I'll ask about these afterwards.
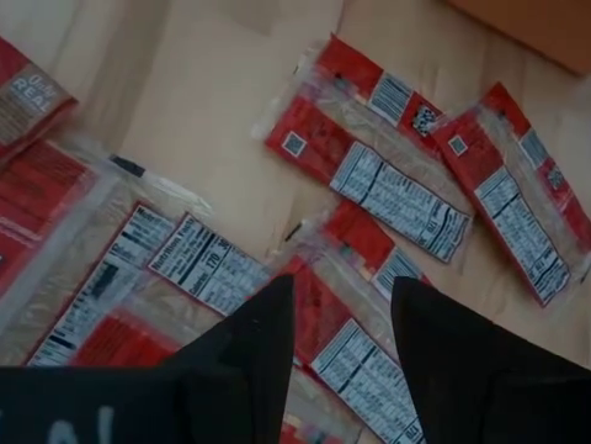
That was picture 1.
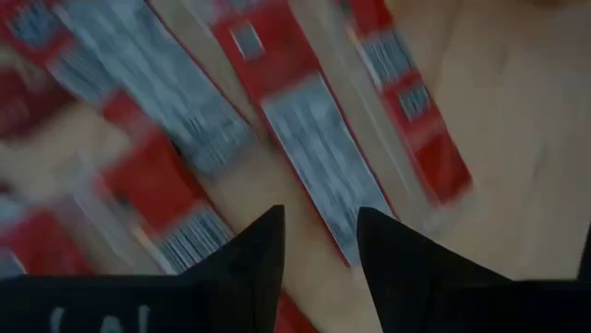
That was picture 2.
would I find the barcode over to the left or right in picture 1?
Right
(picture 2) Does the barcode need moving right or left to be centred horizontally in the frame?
Right
